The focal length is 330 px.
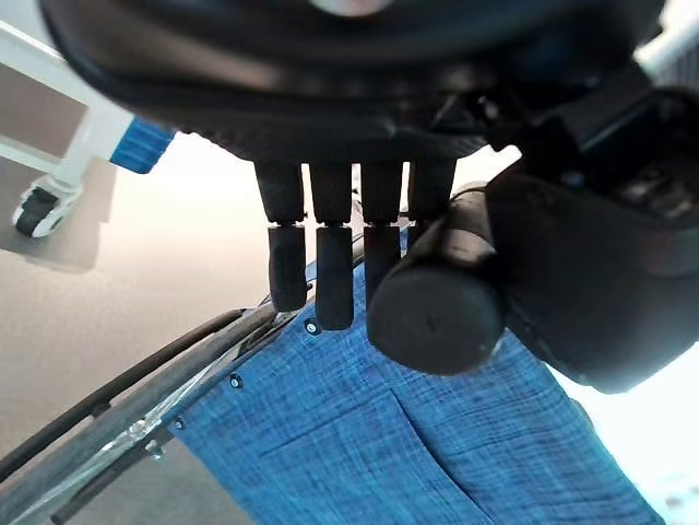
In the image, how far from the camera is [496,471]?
0.258 meters

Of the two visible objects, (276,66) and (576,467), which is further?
(576,467)

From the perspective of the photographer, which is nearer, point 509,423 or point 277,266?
point 277,266

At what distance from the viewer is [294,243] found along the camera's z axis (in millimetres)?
130

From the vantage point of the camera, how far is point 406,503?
308 mm

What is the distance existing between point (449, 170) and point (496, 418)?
210mm

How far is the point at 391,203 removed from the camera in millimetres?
113

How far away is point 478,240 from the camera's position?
0.261ft

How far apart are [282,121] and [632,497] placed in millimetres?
310

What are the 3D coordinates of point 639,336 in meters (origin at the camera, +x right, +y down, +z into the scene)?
(0.050, 0.011, 0.060)

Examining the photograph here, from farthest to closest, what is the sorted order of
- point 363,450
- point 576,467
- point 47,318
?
point 47,318 → point 363,450 → point 576,467

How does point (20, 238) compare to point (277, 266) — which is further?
point (20, 238)

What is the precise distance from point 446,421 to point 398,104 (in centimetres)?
25.8

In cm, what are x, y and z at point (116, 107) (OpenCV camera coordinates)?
(-30.5, -20.5, 40.7)

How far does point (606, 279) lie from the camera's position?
0.059 metres

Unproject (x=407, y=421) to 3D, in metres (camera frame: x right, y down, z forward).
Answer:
(0.036, 0.123, 0.278)

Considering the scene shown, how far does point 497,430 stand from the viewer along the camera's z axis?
0.247 meters

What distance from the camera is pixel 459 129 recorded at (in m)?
0.065

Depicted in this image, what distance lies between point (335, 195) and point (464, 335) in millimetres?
64

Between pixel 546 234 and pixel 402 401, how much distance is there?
23.9 centimetres

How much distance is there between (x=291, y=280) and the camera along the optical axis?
13.4cm

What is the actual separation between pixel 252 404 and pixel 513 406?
22.1 centimetres

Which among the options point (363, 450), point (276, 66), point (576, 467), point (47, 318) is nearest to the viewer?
point (276, 66)
